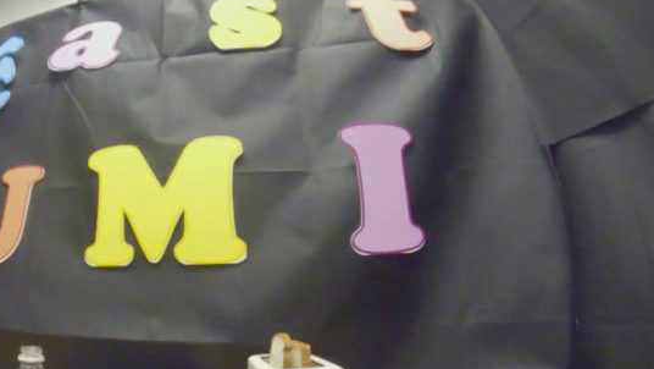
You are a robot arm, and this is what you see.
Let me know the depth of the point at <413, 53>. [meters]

1.053 meters

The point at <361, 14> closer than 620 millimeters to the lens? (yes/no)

no

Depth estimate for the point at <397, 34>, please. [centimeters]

108.1 centimeters

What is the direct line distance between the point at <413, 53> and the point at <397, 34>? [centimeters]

8.4 centimeters

